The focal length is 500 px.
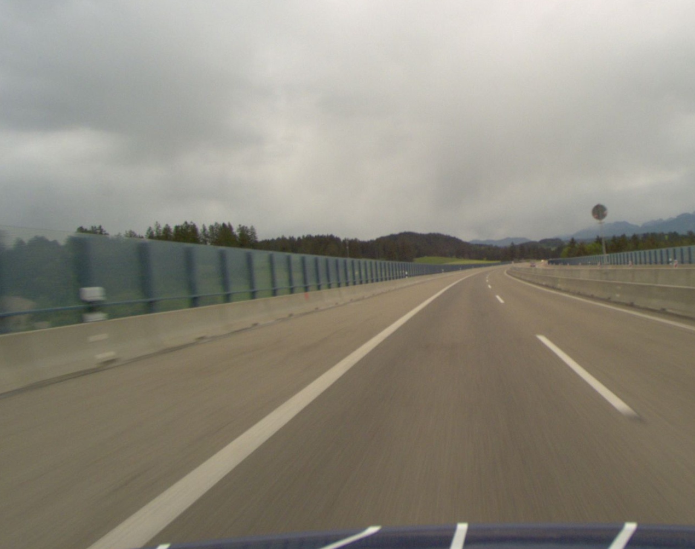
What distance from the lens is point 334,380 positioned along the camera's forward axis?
7931mm

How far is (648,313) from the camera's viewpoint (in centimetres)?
1443

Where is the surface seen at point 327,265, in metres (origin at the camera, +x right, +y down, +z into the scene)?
(-0.81, -0.52, 28.92)

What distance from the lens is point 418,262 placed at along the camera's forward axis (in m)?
67.8

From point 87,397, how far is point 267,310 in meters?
8.95

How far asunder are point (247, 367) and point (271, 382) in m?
1.56

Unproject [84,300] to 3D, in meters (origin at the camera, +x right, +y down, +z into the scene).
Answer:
(-5.21, 0.53, 11.90)

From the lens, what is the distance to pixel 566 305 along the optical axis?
19649mm

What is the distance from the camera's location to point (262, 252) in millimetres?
20686

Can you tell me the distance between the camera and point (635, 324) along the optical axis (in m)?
12.2

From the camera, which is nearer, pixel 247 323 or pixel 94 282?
pixel 94 282

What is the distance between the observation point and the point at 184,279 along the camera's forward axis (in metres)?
15.5

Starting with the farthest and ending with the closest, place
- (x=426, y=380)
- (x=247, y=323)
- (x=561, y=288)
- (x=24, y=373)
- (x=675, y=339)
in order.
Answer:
(x=561, y=288) > (x=247, y=323) > (x=675, y=339) > (x=24, y=373) > (x=426, y=380)

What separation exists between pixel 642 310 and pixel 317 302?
1299 cm

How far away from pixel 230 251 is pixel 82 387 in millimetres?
9700

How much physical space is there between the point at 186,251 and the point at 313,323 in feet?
14.6

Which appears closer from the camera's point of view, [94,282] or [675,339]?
[675,339]

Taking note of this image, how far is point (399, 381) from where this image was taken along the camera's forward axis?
7539 millimetres

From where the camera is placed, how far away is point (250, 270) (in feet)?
64.2

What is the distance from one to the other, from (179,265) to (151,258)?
1047mm

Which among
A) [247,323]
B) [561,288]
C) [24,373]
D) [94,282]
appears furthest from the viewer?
[561,288]

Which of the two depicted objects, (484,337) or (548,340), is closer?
(548,340)

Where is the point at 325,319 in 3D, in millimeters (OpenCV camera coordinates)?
(-587, 1611, 18659)
